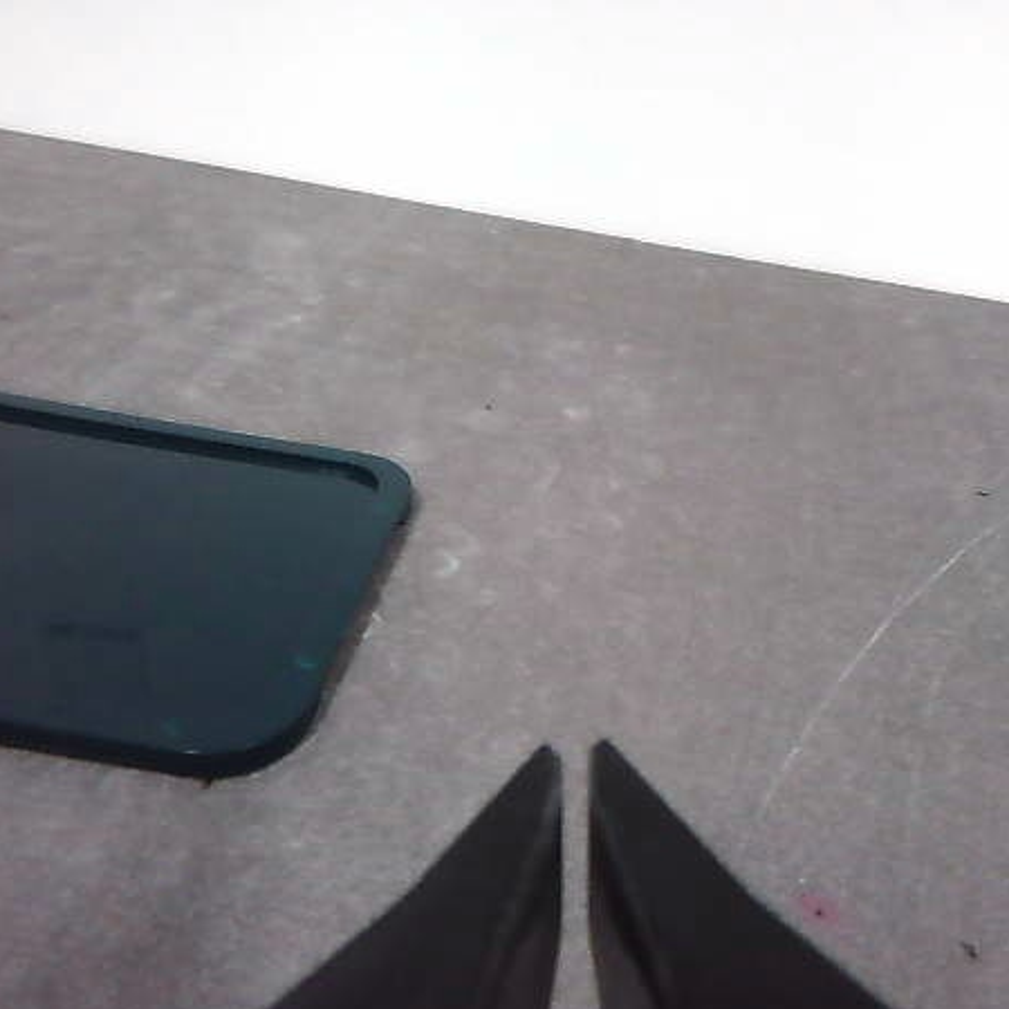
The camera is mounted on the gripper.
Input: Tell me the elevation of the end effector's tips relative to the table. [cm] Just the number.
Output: 11.6
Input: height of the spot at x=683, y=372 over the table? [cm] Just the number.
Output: 0.0
